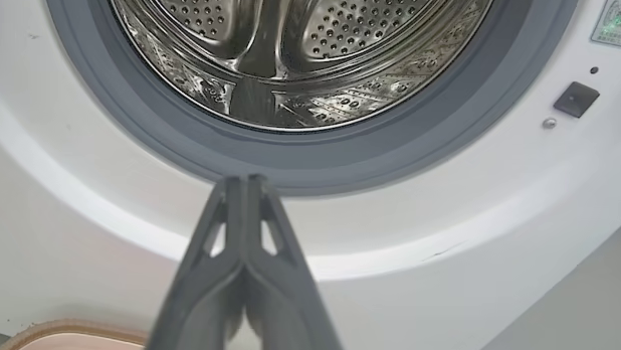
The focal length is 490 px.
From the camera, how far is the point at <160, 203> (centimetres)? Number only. 41.6
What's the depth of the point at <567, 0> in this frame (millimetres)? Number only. 324
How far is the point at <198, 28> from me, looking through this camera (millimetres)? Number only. 743
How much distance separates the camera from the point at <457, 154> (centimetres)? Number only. 39.6
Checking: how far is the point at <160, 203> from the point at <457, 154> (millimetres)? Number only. 246
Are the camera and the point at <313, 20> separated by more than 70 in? no
